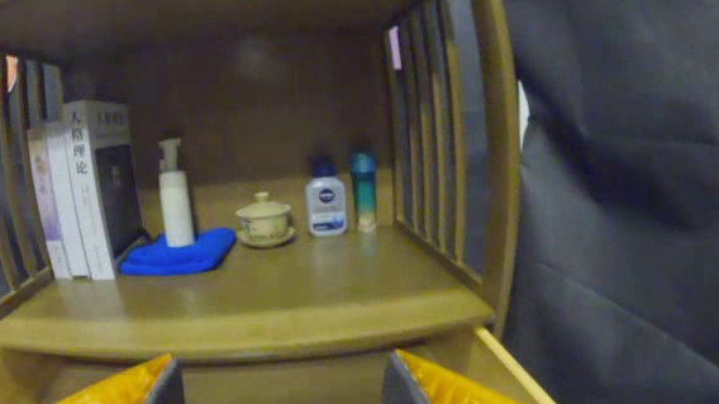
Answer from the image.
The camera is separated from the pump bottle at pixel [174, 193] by 56.0 cm.
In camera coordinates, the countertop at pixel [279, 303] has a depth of 40.6 cm.
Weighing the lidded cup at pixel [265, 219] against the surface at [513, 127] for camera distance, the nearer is the surface at [513, 127].
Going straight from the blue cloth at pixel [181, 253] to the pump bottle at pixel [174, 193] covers 11.5 cm.
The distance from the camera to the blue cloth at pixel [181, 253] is 50.9 cm.
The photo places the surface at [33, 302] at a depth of 36.3 cm.
